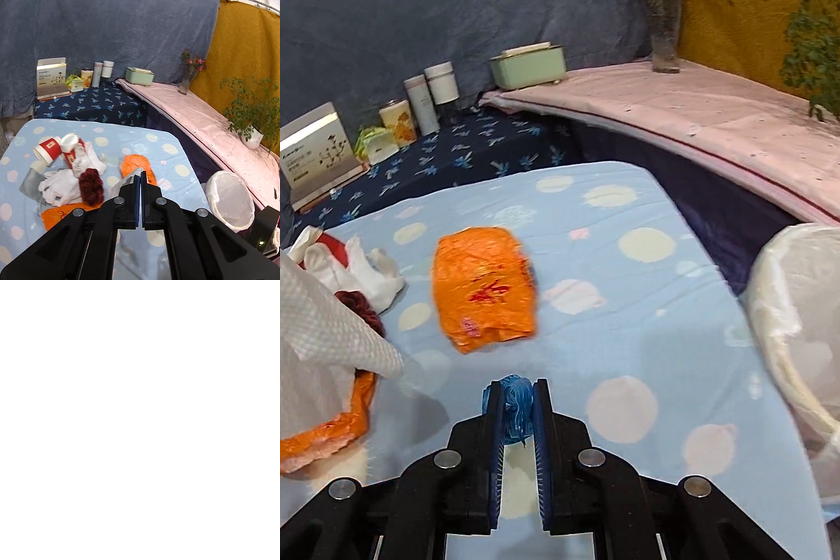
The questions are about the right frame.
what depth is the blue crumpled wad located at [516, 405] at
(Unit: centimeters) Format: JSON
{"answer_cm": 10.9}

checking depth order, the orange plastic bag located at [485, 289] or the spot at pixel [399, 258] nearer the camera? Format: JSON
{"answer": "orange plastic bag located at [485, 289]"}

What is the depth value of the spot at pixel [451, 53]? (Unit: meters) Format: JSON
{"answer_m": 0.818}

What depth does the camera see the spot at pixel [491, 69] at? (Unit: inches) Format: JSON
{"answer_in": 35.7}

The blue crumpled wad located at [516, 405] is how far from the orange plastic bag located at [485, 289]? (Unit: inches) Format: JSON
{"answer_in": 6.7}

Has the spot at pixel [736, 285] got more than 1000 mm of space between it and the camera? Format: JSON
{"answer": false}

